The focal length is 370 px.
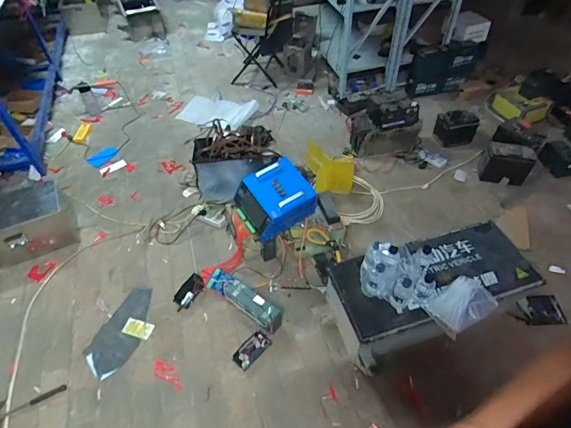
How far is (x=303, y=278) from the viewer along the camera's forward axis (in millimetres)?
1701

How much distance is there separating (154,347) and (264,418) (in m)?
0.534

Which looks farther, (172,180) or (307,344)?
(172,180)

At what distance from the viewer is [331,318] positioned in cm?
158.6

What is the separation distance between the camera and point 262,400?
4.560ft

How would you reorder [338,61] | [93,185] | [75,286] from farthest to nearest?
[338,61] → [93,185] → [75,286]

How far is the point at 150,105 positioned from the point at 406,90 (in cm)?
184.4

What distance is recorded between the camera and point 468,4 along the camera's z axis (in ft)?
7.875

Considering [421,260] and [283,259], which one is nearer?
[421,260]

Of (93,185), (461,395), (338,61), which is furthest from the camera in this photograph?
(338,61)

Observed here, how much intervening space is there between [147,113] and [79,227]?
1.019 meters

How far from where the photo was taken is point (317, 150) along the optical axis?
2.089 meters

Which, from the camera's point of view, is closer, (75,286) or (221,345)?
(221,345)

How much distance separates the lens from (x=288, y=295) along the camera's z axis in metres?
1.671

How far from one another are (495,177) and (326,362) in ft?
4.505

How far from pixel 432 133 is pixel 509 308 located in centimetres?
115.6

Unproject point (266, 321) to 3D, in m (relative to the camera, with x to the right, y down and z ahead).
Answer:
(-0.077, 0.433, 1.501)

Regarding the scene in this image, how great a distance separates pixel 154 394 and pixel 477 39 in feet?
9.011

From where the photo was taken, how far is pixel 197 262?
5.935 ft

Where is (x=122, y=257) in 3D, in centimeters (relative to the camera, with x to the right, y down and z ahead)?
(-79.9, 21.2, 183.3)

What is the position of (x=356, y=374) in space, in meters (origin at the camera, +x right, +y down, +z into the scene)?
(0.274, 0.625, 1.448)

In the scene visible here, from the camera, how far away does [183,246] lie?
73.55 inches

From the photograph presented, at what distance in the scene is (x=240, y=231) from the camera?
1733 millimetres
